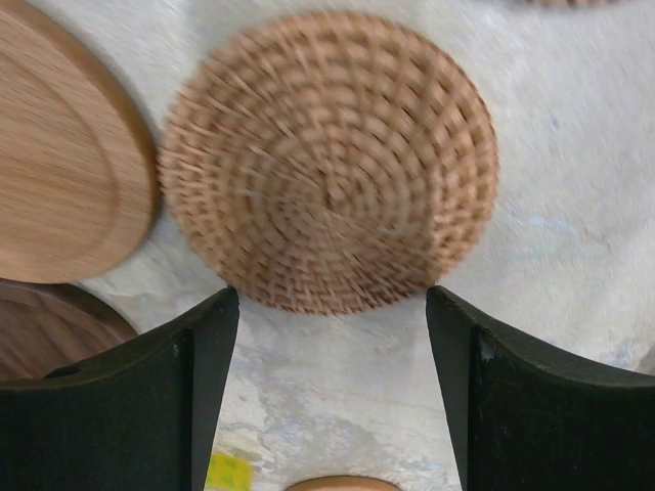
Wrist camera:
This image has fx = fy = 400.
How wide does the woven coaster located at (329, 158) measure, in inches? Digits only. 3.7
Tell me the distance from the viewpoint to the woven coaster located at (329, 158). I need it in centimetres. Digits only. 11.1
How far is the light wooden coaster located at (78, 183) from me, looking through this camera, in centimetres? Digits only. 11.5
